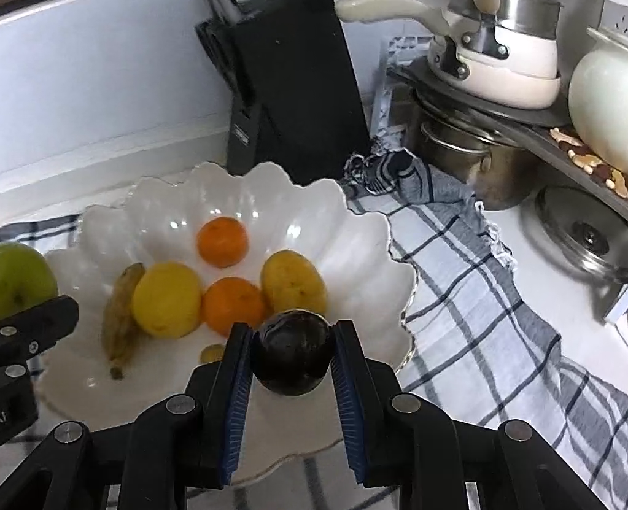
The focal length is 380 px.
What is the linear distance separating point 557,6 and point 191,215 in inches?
18.30

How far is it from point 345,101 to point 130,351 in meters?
0.324

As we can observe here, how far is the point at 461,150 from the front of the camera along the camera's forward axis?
0.393 m

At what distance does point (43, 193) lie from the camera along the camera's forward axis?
386 millimetres

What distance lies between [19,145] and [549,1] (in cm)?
64.4

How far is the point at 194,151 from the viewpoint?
459 millimetres

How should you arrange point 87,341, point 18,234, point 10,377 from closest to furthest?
1. point 10,377
2. point 87,341
3. point 18,234

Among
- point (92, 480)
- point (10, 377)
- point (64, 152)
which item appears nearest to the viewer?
point (92, 480)

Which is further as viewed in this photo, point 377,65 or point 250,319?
point 377,65

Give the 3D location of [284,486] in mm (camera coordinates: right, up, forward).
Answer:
(-17, -152, 215)

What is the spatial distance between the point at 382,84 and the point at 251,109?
0.638ft

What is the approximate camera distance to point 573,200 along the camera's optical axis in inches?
15.98

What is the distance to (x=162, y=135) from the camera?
1.424 feet

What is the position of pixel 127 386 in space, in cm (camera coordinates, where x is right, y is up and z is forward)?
(-13.5, -9.9, 24.3)

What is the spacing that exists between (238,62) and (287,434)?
309mm

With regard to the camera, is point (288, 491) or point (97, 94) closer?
point (288, 491)

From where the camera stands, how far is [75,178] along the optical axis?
399 mm

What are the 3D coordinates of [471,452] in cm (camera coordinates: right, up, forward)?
(3.3, -4.1, 6.6)

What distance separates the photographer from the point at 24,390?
0.082 meters

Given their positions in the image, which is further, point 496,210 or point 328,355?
point 496,210

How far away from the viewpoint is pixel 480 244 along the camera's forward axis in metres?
0.375

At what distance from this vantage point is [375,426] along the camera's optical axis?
0.241 feet
